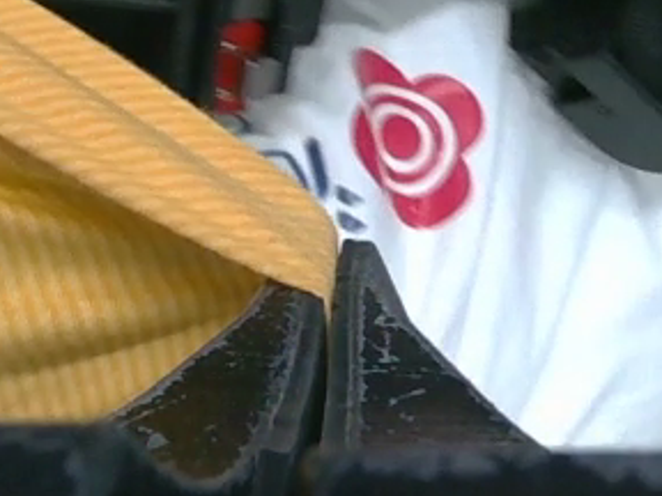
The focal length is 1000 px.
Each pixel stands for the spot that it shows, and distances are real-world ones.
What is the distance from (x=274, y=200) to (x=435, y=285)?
4.47 inches

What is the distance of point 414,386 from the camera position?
90 mm

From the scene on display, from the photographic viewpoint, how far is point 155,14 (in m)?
0.184

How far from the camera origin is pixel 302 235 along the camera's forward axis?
13.2 centimetres

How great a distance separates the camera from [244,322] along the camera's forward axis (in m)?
0.109

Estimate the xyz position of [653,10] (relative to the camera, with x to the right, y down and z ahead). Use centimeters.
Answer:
(7.9, -5.8, 23.3)

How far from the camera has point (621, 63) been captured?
0.784 feet

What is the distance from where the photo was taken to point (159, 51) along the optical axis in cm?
18.9

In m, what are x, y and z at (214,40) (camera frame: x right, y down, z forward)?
(-0.022, -0.039, 0.185)

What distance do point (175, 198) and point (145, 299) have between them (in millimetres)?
28

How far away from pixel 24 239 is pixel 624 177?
0.197 meters

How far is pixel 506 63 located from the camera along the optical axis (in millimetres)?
264

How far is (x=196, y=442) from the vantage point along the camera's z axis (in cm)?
7.9

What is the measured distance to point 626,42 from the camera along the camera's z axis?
23.6 cm

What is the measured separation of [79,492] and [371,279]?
3.49 inches

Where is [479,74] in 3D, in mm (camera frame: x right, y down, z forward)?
(39, -46, 257)

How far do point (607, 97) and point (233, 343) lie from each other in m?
0.177
